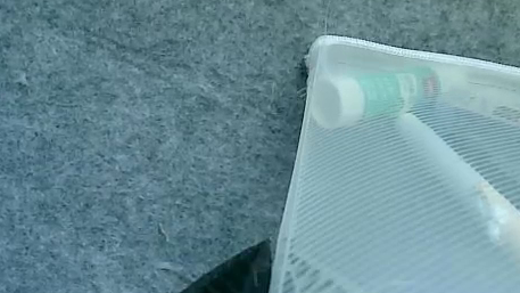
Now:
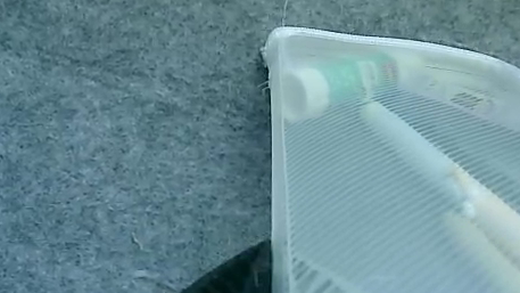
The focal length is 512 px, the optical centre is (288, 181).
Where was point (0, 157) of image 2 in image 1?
[35, 135]
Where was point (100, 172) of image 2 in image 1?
[134, 160]
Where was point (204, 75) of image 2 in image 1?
[248, 74]
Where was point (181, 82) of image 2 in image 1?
[225, 79]
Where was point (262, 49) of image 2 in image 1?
[305, 55]
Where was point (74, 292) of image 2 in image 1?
[95, 277]
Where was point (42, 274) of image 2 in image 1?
[65, 256]
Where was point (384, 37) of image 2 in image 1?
[429, 52]
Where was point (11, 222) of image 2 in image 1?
[39, 201]
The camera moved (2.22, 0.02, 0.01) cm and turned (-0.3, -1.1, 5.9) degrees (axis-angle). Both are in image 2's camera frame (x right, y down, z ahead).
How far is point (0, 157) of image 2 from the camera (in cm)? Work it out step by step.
Same point in image 1: (35, 135)
Lens distortion: small
Corrected for the turn = (35, 135) rotated by (0.3, 1.1, -5.9) degrees = (44, 158)
Parallax in x = 44 - 0 = 44 px
Pixels from centre = 44 - 288 = -244 px
Depth = (focal length · move right - pixels from centre · move ahead) / parallax = (512 · 2.22 - (-244) · 0.01) / 44 = (1136.64 - (-2.44)) / 44 = 1139.08 / 44 = 25.9 cm
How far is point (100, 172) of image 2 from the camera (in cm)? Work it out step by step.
Same point in image 1: (134, 160)
Lens distortion: small
Corrected for the turn = (134, 160) rotated by (0.3, 1.1, -5.9) degrees = (143, 173)
Parallax in x = 143 - 100 = 43 px
Pixels from centre = 143 - 288 = -145 px
Depth = (focal length · move right - pixels from centre · move ahead) / parallax = (512 · 2.22 - (-145) · 0.01) / 43 = (1136.64 - (-1.45)) / 43 = 1138.09 / 43 = 26.5 cm
